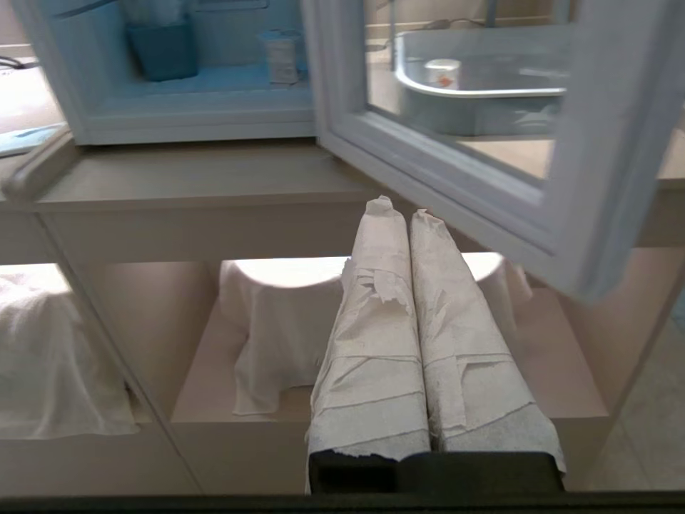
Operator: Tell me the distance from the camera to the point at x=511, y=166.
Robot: approx. 14.8 in
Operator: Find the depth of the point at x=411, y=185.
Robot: approx. 17.5 in
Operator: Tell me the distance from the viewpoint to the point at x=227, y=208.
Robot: approx. 21.8 in
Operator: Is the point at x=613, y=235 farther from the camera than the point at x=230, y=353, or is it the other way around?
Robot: the point at x=230, y=353
